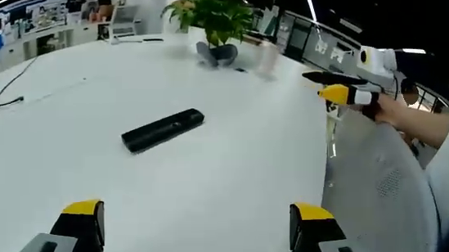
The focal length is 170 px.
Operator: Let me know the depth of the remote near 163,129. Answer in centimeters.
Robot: Estimated at 27.0 cm.
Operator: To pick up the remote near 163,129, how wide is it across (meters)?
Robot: Maybe 0.038 m.
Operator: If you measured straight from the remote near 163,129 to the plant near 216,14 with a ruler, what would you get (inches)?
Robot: Just about 20.7 in.
